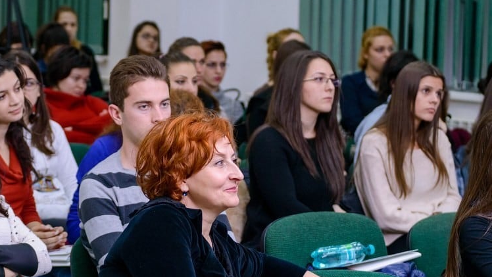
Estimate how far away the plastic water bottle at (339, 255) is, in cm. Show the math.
Edge pixels: (312, 260), (375, 250)
Actual size ≈ 20.0 cm
Size in pixels = √((375 - 312)² + (260 - 250)²) = 64 px
Focal length ≈ 1340 px
Distance = focal length · actual size / size in pixels = 1340 · 20.0 / 64 = 418.8 cm
